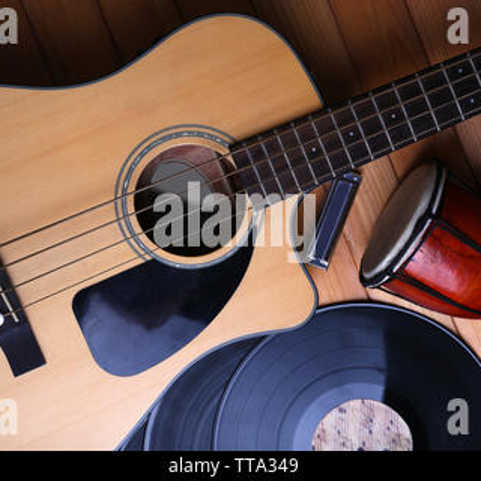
depth from camera for the vinyl record at column 363, row 373
Answer in meters.

About 0.747 m.

What's the black pickguard's width (meters)?

About 0.083 m.

what length is the drum head
Answer in meters.

About 0.133 m.

What's the distance to the drum shell from the camera position (meters)?

About 0.645 m.

